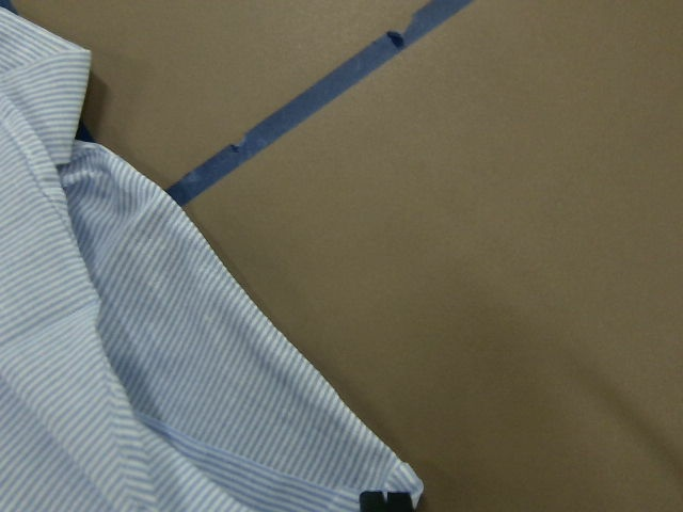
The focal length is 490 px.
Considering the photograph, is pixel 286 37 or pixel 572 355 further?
pixel 286 37

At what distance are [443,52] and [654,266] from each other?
4.13 inches

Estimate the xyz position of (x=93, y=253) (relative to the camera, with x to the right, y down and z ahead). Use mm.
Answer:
(-94, 0, 186)

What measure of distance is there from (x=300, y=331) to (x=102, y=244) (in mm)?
83

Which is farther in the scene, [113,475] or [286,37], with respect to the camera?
[286,37]

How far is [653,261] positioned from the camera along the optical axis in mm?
161

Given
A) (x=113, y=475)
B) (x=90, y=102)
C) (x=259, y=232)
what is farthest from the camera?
(x=90, y=102)

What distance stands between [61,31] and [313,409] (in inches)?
7.59

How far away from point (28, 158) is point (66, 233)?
0.034 meters

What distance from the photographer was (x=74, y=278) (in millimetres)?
177

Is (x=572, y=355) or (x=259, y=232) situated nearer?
(x=572, y=355)

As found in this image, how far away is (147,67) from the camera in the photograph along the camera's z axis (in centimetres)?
20.4

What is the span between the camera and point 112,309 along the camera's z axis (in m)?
0.181

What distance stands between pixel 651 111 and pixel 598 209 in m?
0.040

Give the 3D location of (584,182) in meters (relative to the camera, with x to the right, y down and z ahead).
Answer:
(0.082, -0.024, 0.168)

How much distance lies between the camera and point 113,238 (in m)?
0.186

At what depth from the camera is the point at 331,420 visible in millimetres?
161

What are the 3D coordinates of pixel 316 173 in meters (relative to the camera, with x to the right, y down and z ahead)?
(-0.010, -0.030, 0.184)

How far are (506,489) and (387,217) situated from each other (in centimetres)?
9.7

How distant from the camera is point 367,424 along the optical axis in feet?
0.545

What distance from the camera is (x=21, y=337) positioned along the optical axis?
0.553 feet

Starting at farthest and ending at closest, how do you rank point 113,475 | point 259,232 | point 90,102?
1. point 90,102
2. point 259,232
3. point 113,475

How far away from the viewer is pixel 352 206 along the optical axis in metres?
0.179
